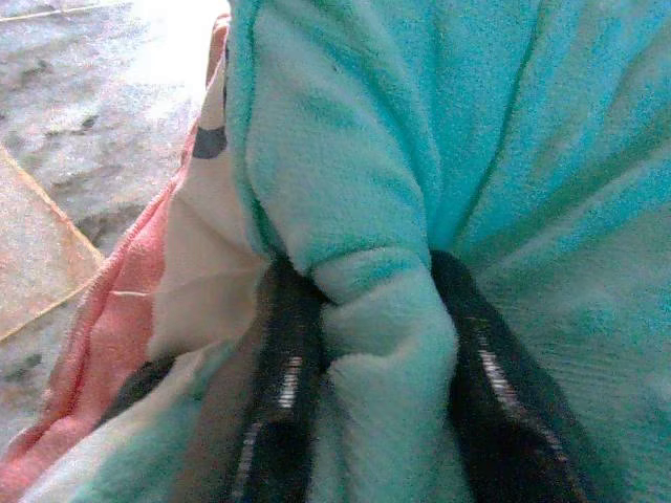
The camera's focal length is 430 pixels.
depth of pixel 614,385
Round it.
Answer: 7 centimeters
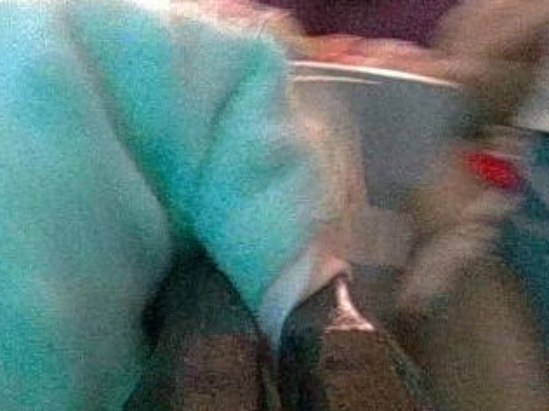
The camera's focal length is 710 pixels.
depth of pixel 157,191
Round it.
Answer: 9 centimeters
